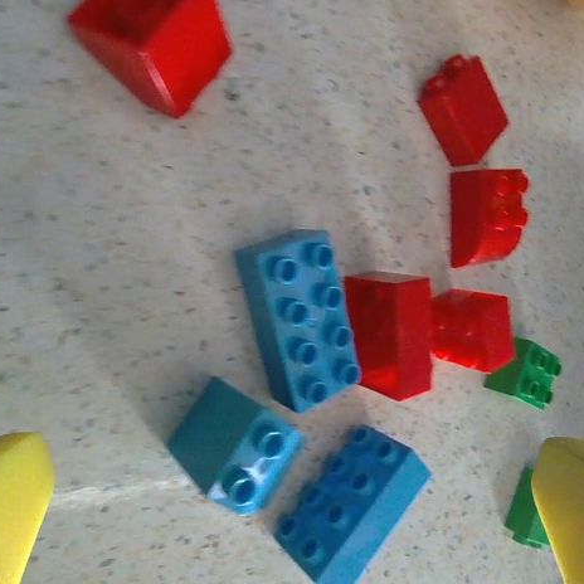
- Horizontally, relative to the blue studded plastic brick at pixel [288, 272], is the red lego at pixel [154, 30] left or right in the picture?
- left
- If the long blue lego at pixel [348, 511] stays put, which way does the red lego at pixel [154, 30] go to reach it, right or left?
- right
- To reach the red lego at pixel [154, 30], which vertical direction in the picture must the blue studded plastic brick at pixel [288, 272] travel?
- up
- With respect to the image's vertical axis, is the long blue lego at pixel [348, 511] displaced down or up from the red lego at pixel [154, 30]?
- down
